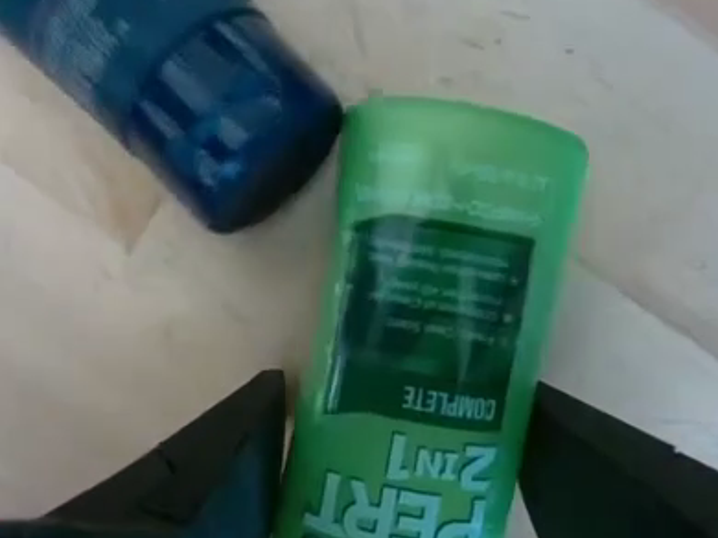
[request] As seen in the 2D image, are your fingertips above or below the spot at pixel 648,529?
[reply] above
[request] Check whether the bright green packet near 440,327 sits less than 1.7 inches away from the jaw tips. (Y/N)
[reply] Y
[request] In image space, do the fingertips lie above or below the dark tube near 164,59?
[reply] below
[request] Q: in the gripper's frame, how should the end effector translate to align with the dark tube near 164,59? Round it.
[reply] 2 inches to the left, 2 inches up
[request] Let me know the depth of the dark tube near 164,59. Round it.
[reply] 4 inches
